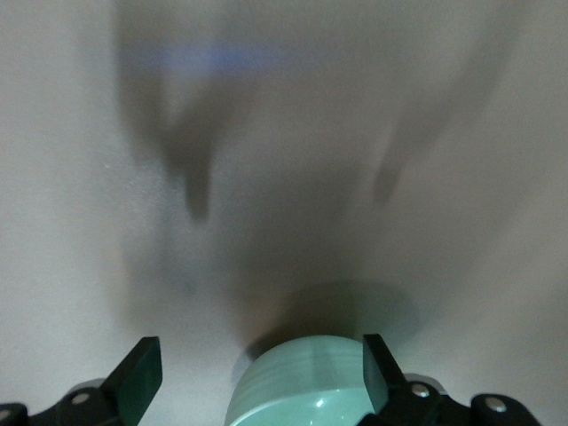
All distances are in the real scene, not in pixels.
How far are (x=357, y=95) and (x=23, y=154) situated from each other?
149 mm

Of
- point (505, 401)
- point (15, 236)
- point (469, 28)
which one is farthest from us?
point (15, 236)

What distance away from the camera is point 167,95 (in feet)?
0.464

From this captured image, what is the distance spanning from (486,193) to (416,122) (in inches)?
2.59

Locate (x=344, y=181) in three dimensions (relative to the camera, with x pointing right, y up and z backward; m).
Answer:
(0.030, 0.017, -0.176)

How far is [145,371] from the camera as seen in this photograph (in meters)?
0.133

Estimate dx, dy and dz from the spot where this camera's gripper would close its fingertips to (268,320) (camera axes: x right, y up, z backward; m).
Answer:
(-0.001, -0.012, -0.067)

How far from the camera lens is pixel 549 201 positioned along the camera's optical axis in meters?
0.198

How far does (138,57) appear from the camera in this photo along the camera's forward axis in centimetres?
13.2

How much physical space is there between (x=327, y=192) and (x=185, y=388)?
19.9 cm

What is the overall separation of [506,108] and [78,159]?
0.200 metres

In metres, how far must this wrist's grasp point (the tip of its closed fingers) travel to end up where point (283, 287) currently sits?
0.053

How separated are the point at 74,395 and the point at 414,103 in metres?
0.170

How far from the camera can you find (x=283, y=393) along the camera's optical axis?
188 millimetres

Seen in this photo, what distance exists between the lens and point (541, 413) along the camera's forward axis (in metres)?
0.363

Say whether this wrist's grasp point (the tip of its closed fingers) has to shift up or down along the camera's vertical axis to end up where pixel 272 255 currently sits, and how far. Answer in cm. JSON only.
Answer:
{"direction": "up", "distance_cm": 3.6}

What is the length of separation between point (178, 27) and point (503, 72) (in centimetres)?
13.9

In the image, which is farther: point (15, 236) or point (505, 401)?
point (15, 236)

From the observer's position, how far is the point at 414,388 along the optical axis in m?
0.105

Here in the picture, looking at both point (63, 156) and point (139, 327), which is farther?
point (139, 327)

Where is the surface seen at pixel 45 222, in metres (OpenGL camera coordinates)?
(-0.120, -0.004, -0.169)

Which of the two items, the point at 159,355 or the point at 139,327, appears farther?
the point at 139,327

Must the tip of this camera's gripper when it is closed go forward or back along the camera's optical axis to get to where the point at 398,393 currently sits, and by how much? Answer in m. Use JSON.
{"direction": "back", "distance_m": 0.059}

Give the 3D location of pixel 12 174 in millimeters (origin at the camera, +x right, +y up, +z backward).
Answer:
(-123, 18, -153)

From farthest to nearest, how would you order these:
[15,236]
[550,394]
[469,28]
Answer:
[550,394] > [15,236] > [469,28]

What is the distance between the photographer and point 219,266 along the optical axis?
0.199 metres

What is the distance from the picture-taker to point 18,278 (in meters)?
0.187
